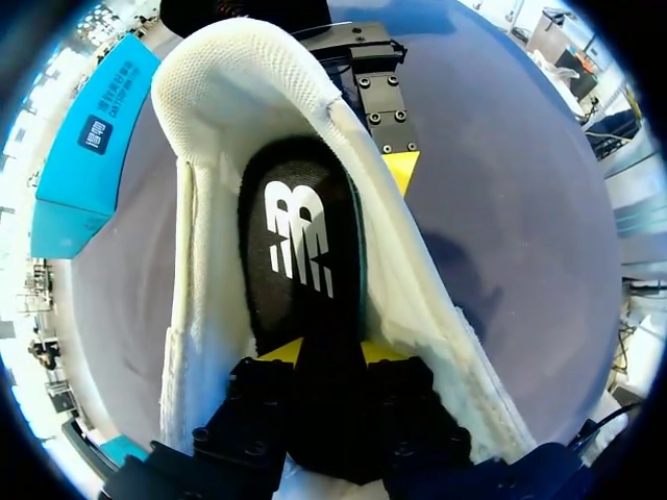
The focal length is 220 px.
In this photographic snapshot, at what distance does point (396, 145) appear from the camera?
0.271ft

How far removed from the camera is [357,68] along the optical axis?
79 mm

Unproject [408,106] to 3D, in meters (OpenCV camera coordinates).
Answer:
(0.060, -0.117, 0.137)

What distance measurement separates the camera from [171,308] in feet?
0.510

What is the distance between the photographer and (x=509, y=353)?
114 millimetres

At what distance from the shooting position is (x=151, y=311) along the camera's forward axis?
0.160 m

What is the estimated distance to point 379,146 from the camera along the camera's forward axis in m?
0.083

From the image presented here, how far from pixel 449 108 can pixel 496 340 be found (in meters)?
0.183

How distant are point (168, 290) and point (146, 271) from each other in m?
0.042

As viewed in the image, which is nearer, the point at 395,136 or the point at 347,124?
the point at 347,124

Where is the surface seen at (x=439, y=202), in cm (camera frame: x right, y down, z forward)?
(7.1, -3.5, 13.0)

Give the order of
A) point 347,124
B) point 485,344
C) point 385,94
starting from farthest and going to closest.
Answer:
point 485,344
point 385,94
point 347,124

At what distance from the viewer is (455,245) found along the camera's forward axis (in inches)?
4.99

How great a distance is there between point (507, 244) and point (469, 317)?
59mm

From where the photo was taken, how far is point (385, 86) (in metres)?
0.079

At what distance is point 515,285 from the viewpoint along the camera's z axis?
0.118 metres

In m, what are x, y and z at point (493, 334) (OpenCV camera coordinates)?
(0.115, 0.056, 0.118)

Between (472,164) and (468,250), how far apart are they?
0.065 m

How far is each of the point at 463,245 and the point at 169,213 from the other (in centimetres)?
24.2

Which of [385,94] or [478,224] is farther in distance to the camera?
[478,224]

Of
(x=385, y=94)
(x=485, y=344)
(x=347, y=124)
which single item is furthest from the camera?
(x=485, y=344)

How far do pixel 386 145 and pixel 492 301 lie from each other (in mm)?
123

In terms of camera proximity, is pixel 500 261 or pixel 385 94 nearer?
pixel 385 94
